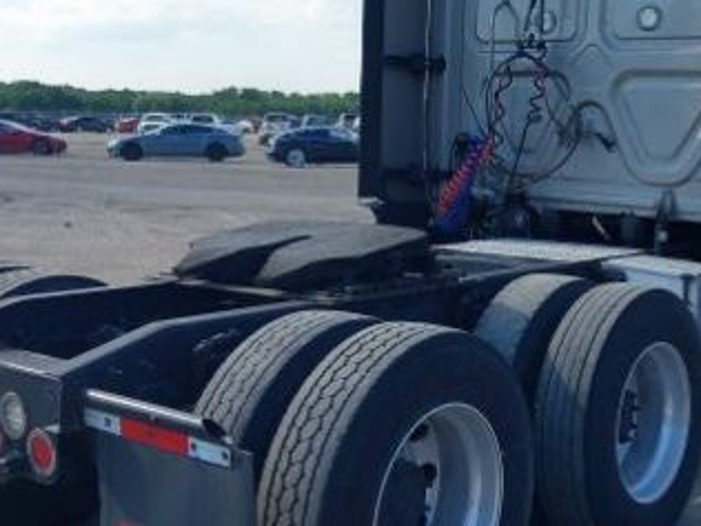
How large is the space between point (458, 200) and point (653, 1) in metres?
1.53

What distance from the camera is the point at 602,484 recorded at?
4190 mm

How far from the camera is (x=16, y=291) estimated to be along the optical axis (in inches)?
176

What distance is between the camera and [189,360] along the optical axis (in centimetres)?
375

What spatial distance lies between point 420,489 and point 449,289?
1.30 metres

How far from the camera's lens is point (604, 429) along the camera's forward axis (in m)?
4.24

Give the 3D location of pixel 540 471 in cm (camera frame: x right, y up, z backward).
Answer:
(69, -76, -425)

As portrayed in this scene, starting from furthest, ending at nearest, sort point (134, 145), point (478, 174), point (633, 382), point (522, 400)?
point (134, 145), point (478, 174), point (633, 382), point (522, 400)

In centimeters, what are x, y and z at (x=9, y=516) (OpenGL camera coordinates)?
(-122, -91, -442)

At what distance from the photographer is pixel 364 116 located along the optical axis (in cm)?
661

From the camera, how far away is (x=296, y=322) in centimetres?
358

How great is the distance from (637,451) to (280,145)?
3742cm

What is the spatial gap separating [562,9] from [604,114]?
64 cm

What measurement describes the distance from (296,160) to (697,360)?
121 ft

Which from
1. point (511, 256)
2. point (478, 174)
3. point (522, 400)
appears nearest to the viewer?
point (522, 400)

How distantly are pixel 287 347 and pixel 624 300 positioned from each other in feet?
5.35

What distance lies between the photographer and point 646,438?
4727 mm

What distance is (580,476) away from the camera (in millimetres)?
4141

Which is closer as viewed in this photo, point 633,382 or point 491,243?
point 633,382

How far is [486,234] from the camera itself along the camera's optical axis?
22.1 feet

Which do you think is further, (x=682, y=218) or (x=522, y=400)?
(x=682, y=218)

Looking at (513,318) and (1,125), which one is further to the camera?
(1,125)

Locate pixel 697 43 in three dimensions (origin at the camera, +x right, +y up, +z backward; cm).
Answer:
(178, 113, -581)
